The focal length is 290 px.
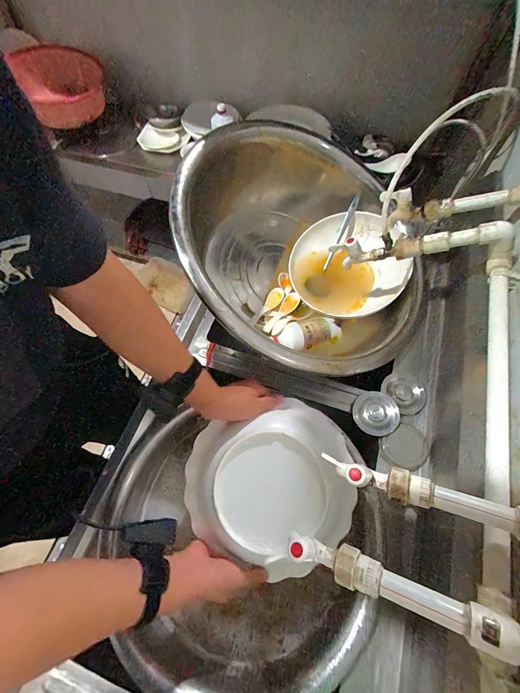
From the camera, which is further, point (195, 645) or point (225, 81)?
point (225, 81)

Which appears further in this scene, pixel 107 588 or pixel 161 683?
pixel 161 683

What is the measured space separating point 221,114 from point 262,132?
16.95 inches

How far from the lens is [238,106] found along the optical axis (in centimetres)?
92.7

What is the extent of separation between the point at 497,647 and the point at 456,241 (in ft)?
1.740

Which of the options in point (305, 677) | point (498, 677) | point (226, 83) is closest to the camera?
point (498, 677)

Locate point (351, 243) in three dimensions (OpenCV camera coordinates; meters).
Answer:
(0.183, -0.204, 0.584)

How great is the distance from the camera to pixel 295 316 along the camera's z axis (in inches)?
27.92

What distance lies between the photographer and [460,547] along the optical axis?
0.360m

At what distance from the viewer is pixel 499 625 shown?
0.884 ft

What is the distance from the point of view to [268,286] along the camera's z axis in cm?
75.8

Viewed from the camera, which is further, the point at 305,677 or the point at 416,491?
the point at 305,677

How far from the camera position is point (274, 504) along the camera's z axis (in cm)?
46.3

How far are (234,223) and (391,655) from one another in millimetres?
873

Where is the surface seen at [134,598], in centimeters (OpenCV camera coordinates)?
(-14.5, 29.0, 33.9)

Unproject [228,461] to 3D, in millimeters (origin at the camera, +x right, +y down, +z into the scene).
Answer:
(-51, 187, 480)

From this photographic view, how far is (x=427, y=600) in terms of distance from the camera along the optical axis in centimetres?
30.0

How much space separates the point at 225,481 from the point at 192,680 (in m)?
0.268

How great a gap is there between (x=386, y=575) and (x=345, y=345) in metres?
0.440

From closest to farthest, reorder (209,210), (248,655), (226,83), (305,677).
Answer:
(305,677) → (248,655) → (209,210) → (226,83)

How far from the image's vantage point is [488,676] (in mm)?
297

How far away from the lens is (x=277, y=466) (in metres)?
0.475

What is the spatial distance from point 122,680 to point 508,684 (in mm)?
493
